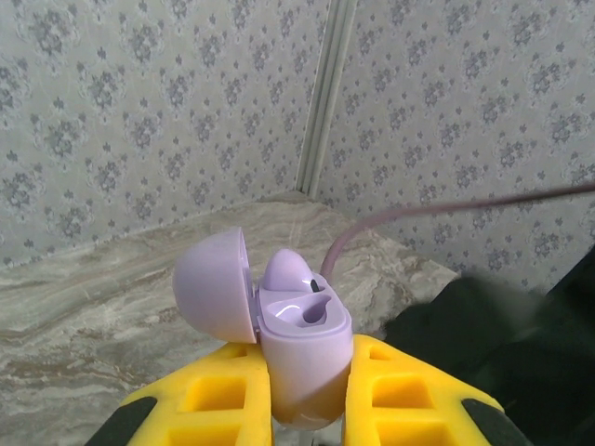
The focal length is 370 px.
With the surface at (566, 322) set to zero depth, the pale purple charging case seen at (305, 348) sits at -3.2 inches.
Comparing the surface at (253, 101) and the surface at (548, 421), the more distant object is the surface at (253, 101).
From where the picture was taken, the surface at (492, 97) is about 25.5 inches away.
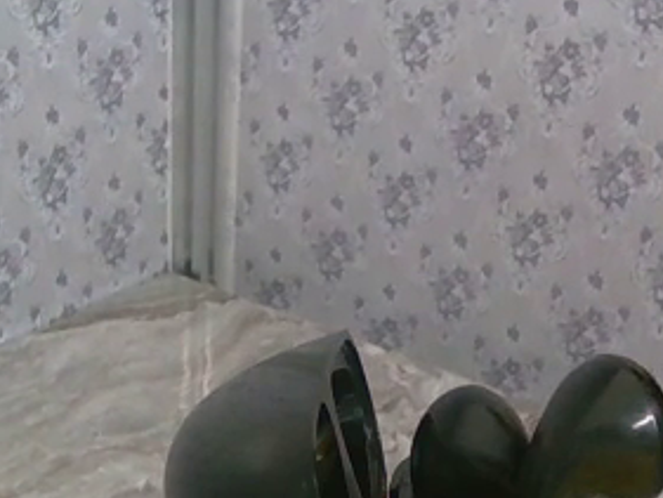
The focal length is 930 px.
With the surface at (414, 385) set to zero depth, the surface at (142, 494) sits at -5.0 inches.
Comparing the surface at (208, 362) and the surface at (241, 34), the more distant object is the surface at (241, 34).
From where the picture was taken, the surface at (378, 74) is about 29.3 inches away.
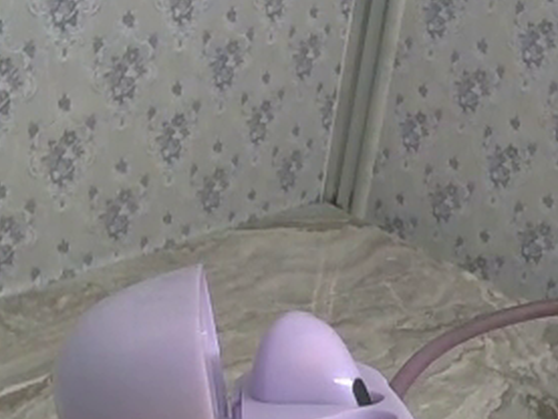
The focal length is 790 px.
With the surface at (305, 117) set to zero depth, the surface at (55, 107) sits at -9.2 inches.
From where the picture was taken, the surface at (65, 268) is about 28.3 inches away.
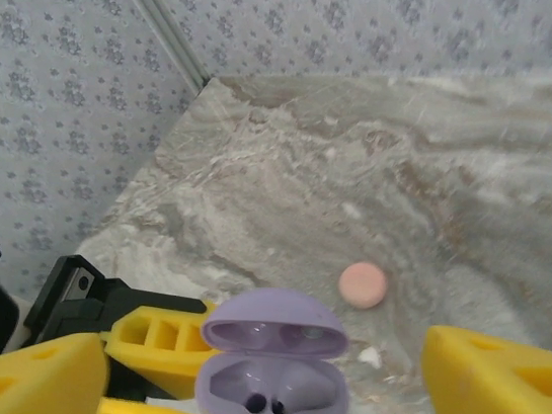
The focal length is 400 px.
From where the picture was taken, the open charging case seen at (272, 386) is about 4.8 inches away.
